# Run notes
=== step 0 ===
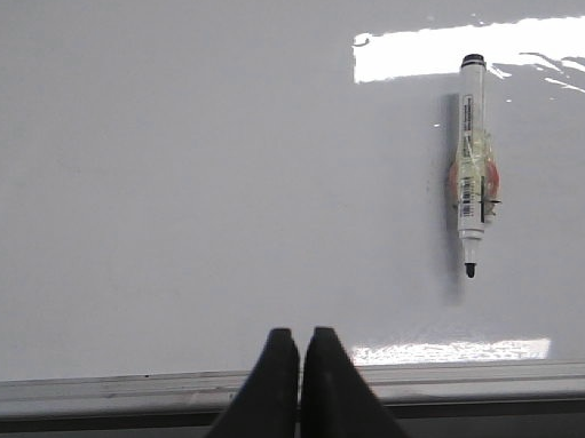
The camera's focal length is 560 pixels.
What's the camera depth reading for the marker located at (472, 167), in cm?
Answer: Approximately 32.6 cm.
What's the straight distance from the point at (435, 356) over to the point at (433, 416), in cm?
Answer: Approximately 3.3 cm.
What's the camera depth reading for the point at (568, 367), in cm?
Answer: Approximately 31.3 cm.
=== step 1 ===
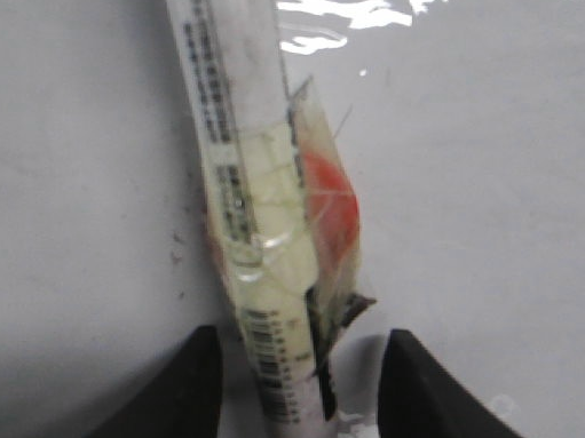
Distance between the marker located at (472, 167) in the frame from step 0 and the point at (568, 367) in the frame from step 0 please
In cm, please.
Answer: Approximately 12.2 cm.
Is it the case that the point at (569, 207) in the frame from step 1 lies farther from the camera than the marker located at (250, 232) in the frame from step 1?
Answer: Yes.
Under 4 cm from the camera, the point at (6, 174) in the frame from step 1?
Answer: No.
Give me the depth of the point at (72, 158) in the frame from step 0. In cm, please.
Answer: Approximately 36.0 cm.
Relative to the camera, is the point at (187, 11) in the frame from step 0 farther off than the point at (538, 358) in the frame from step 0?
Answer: Yes.
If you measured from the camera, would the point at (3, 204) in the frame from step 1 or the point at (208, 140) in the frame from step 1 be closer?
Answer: The point at (208, 140) in the frame from step 1.
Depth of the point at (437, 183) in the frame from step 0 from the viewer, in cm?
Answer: Approximately 34.8 cm.
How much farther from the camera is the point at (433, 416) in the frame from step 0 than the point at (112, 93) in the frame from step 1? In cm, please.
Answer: 21.5 cm.
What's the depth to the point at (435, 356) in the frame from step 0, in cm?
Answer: Approximately 31.8 cm.
